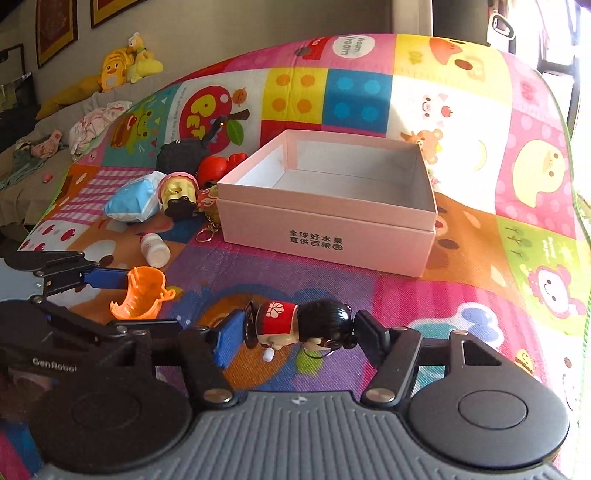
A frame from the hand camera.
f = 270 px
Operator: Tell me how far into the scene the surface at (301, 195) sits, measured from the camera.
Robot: 0.222 meters
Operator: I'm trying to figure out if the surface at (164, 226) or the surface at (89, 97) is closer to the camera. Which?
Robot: the surface at (164, 226)
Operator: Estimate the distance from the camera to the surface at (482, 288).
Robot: 0.219 meters
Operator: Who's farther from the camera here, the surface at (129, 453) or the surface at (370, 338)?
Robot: the surface at (370, 338)
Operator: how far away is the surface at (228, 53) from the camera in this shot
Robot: 1.033 meters
